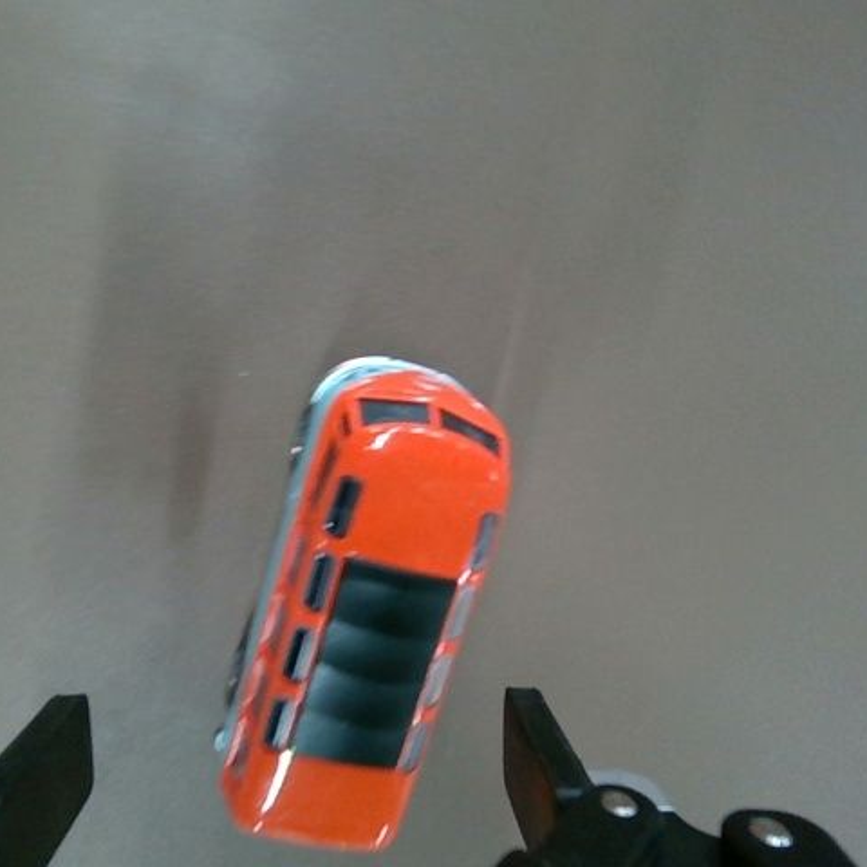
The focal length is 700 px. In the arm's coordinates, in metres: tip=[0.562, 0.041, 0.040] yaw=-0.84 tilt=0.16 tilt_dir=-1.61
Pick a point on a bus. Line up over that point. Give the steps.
Bus: pixel (365, 624)
Spot straight below the gripper: (301, 706)
Offset right in the image ≈ 0.015 m
Offset up in the image ≈ 0.021 m
Image right, in the arm's axes = (cos(yaw), sin(yaw)) = (cos(-0.84), sin(-0.84)) = (0.667, -0.745)
Image up, in the arm's axes = (-sin(yaw), cos(yaw)) = (0.745, 0.667)
Move = offset right × image right + offset up × image up = 0.015 × (0.667, -0.745) + 0.021 × (0.745, 0.667) = (0.026, 0.003) m
New position = tip + move = (0.562, 0.041) + (0.026, 0.003) = (0.588, 0.044) m
Distance to move = √(0.026² + 0.003²) = 0.026 m
Lined up to begin with (within 0.02 m)? 0.026 ≥ 0.02, so no
